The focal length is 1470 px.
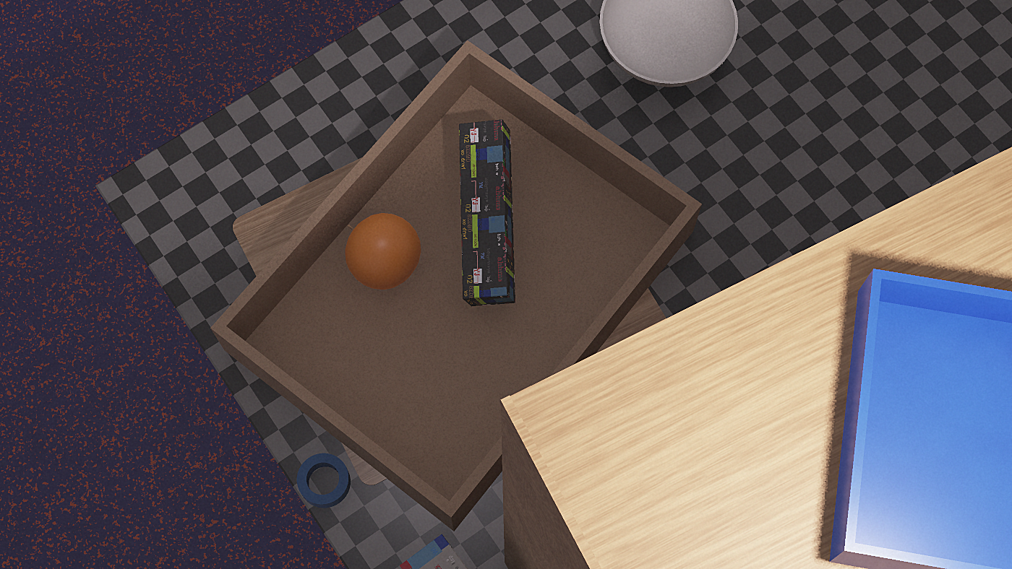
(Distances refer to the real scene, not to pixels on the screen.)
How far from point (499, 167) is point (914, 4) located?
51.7cm

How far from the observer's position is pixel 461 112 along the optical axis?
1582 mm

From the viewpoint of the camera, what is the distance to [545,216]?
1.541 meters

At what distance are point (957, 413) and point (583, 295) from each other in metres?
0.694

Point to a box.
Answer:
(486,213)

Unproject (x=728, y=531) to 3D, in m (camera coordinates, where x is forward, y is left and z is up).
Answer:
(0.825, -0.125, -0.139)

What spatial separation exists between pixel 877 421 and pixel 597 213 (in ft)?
2.378

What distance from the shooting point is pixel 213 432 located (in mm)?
2231

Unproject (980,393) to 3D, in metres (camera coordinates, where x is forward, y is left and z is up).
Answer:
(0.848, -0.274, -0.063)

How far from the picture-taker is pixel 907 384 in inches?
33.48

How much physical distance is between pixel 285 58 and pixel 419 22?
0.870 meters

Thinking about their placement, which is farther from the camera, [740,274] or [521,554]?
[740,274]

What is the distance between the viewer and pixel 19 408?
2245 mm

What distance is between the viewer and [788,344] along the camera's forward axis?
0.862m

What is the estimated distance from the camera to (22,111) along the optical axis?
241.2 cm

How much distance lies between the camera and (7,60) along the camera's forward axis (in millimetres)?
2444

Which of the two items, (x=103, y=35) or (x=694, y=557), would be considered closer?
(x=694, y=557)

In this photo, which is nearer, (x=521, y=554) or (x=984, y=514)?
(x=984, y=514)
